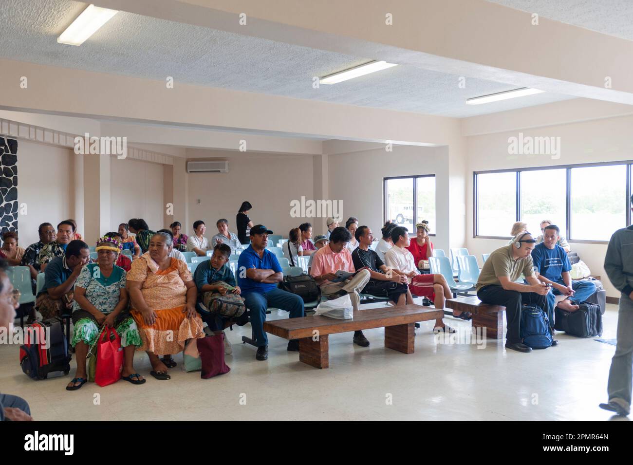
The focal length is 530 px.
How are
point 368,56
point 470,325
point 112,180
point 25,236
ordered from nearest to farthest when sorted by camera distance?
point 368,56 < point 470,325 < point 25,236 < point 112,180

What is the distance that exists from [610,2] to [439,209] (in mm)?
5838

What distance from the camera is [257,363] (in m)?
4.81

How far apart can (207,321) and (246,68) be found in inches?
130

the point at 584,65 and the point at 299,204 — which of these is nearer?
the point at 584,65

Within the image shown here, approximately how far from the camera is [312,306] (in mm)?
5535

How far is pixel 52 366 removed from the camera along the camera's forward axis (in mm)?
4332

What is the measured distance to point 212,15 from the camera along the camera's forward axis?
3.57 metres

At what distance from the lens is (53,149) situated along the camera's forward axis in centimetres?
924

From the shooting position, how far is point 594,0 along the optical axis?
4.53 metres

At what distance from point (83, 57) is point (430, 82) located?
4.41 m

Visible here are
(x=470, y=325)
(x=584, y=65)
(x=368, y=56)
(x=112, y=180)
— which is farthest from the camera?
(x=112, y=180)

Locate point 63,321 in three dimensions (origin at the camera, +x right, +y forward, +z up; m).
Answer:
(-2.21, 4.61, -0.78)

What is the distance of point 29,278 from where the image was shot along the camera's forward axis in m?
5.80

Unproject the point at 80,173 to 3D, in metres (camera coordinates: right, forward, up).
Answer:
(-4.30, 9.63, 1.08)

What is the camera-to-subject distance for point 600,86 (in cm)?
546

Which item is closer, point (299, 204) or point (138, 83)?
point (138, 83)

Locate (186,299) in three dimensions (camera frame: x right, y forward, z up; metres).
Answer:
(-1.15, 4.67, -0.59)

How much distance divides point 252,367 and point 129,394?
1100 millimetres

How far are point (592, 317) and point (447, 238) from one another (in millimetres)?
4350

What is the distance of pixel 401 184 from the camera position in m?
11.5

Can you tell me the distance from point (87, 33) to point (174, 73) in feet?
5.11

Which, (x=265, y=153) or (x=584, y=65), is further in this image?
(x=265, y=153)
